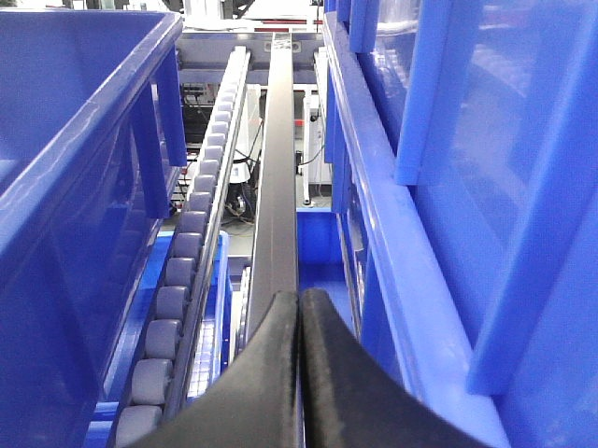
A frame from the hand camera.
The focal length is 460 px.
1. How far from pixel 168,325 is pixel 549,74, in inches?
12.6 inches
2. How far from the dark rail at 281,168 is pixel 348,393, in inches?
18.2 inches
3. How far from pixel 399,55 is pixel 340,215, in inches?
11.9 inches
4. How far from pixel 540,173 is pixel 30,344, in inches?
8.7 inches
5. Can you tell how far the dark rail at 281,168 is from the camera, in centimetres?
52.7 centimetres
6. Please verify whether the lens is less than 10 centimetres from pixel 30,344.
No
